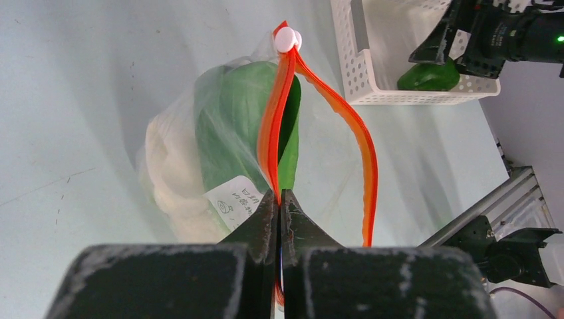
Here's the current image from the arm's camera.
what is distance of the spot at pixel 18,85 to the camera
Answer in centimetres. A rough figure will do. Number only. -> 31
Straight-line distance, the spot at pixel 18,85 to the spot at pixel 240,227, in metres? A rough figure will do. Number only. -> 0.37
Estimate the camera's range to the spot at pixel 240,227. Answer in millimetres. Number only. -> 94
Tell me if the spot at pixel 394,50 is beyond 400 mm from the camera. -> yep
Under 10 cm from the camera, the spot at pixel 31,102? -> nope
